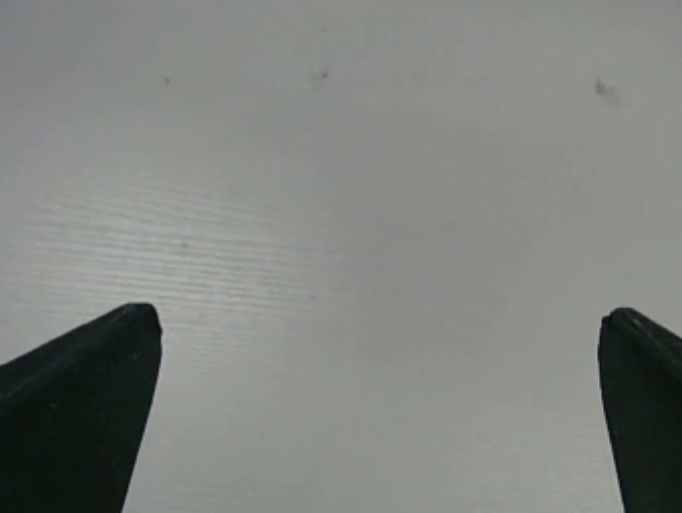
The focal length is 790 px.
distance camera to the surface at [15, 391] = 10.2cm
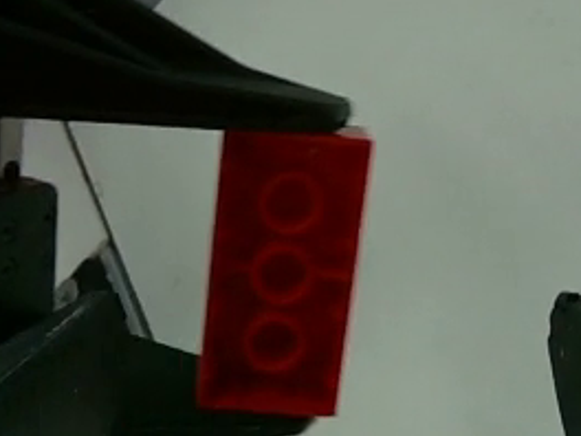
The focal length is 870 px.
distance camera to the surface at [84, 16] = 19.4cm
